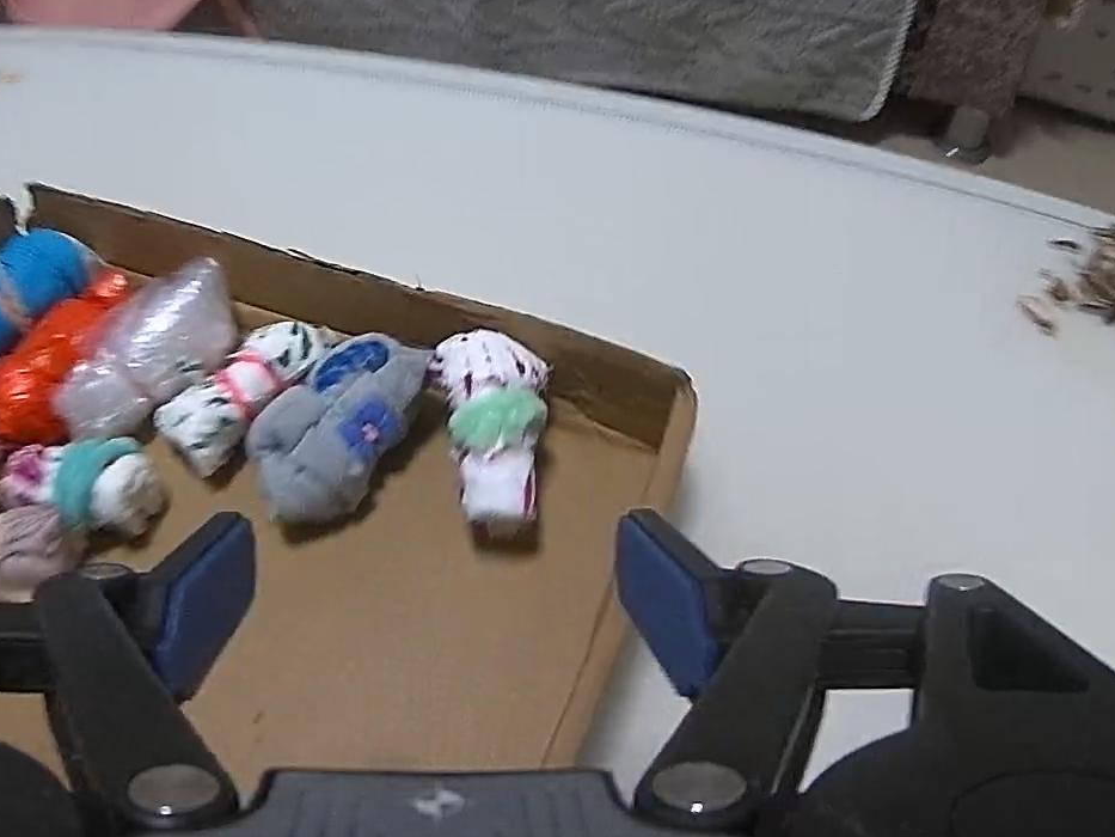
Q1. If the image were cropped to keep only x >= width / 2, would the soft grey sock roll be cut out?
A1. yes

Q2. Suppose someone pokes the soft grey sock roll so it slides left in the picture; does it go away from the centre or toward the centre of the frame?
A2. away from the centre

